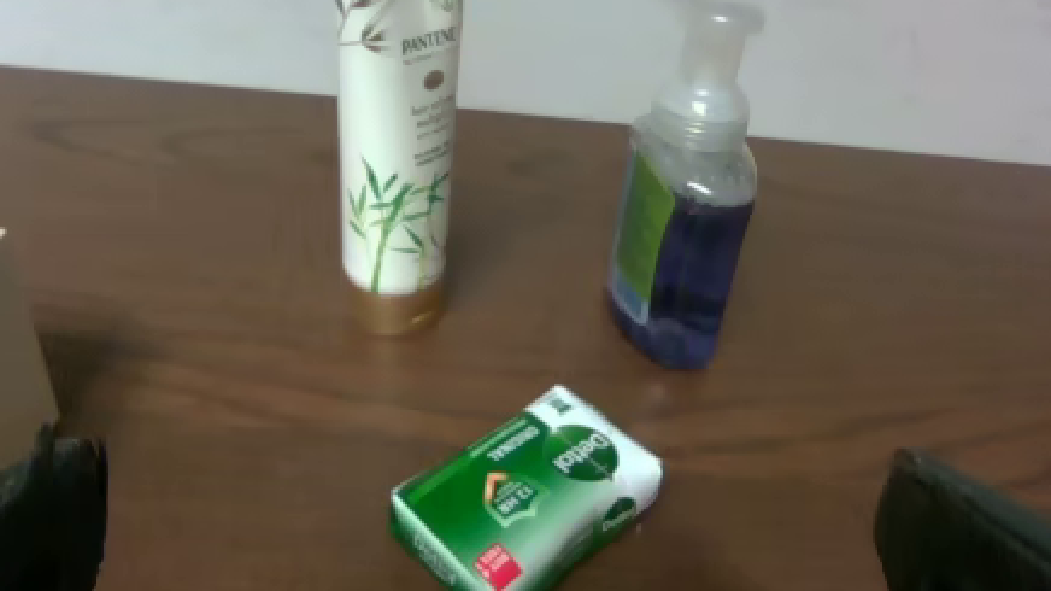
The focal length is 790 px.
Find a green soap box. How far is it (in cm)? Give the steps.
Pixel: (526, 500)
Opposite edges: (433, 573), (611, 422)
Span in the image = √((611 − 433)² + (573 − 422)²) = 233 px
True span ≈ 8.6 cm
Depth = focal length × true span / span in the image = 790 × 8.6 / 233 = 29.2 cm
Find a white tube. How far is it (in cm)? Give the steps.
Pixel: (396, 78)
Opposite edges: (338, 95), (456, 95)
Span in the image = 456 − 338 = 118 px
True span ≈ 5.1 cm
Depth = focal length × true span / span in the image = 790 × 5.1 / 118 = 34.1 cm
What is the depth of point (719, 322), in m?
0.37
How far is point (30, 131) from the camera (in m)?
0.54
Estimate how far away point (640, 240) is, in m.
0.36
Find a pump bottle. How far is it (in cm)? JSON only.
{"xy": [683, 225], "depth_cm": 33.5}
